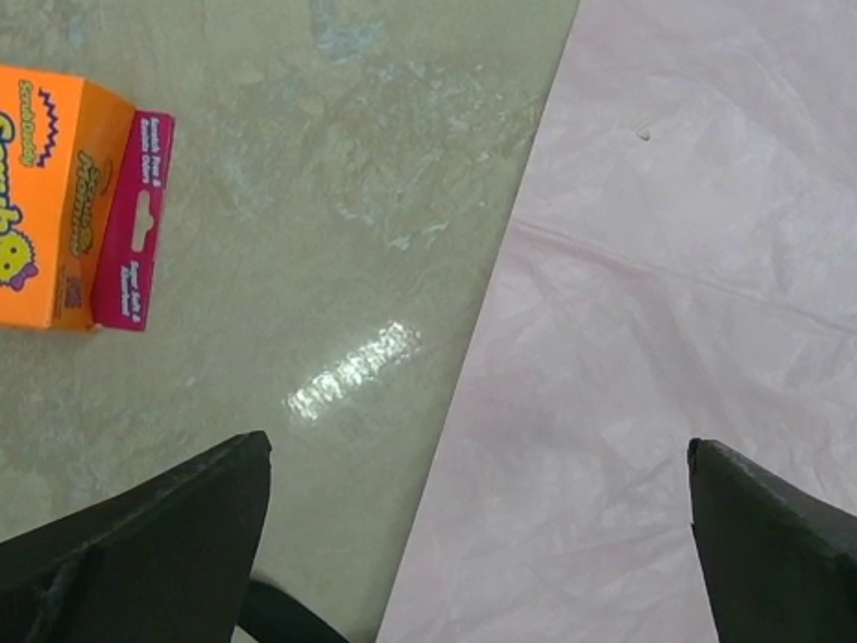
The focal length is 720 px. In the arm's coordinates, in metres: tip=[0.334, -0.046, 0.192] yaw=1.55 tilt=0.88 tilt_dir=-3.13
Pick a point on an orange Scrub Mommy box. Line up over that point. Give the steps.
Orange Scrub Mommy box: pixel (34, 198)
Where the gripper would land: (510, 401)
Gap right in the picture ≈ -0.190 m
Gap up in the picture ≈ 0.083 m
Picture right, in the arm's axes = (cos(yaw), sin(yaw)) = (cos(1.55), sin(1.55)) = (0.021, 1.000)
Picture up, in the arm's axes = (-sin(yaw), cos(yaw)) = (-1.000, 0.021)
Move = gap right × picture right + gap up × picture up = -0.190 × (0.021, 1.000) + 0.083 × (-1.000, 0.021) = (-0.087, -0.188) m
Goal = tip + move = (0.334, -0.046) + (-0.087, -0.188) = (0.247, -0.234) m
Distance to move = √((-0.087)² + (-0.188)²) = 0.207 m
Lined up to begin with (within 0.02 m)? 0.207 ≥ 0.02, so no
